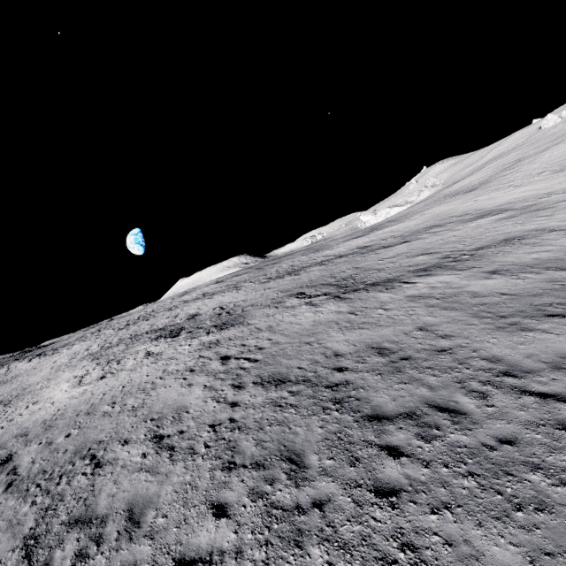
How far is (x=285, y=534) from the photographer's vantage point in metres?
5.42

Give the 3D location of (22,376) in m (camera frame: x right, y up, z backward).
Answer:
(-33.68, -12.06, -36.59)

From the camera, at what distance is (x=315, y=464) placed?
6.77m

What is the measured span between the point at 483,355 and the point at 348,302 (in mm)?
9249

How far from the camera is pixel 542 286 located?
12359 millimetres

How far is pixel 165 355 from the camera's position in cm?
1950

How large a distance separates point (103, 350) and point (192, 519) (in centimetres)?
3208

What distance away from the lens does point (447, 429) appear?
6.66m

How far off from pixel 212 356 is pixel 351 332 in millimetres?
7914

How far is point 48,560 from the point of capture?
650 cm

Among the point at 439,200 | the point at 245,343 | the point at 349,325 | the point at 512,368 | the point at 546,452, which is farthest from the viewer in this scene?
the point at 439,200

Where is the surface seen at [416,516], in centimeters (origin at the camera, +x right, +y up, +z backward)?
(239, -418, -508)

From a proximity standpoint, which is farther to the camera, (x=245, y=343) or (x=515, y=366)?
(x=245, y=343)

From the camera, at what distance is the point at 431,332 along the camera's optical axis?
11.3 meters

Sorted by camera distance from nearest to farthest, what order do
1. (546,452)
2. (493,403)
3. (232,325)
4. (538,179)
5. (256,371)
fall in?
(546,452), (493,403), (256,371), (232,325), (538,179)

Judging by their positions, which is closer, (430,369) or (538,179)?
(430,369)

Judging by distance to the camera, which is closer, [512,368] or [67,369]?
[512,368]

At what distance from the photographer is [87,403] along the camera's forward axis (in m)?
15.8

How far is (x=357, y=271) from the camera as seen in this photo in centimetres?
2544

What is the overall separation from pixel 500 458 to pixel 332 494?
11.3 feet

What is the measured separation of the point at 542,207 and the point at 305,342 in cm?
2730

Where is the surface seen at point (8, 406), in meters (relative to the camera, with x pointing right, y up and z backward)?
(-22.30, -10.02, -22.98)

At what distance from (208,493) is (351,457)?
3602 mm
